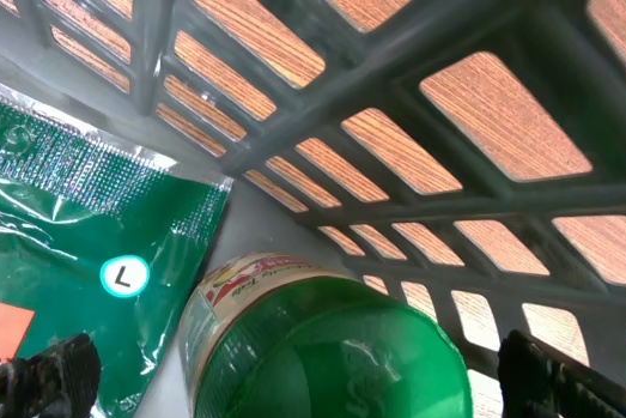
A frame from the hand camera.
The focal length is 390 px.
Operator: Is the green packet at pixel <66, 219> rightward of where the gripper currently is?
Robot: No.
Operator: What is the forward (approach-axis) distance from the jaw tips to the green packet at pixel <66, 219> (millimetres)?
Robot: 44 mm.
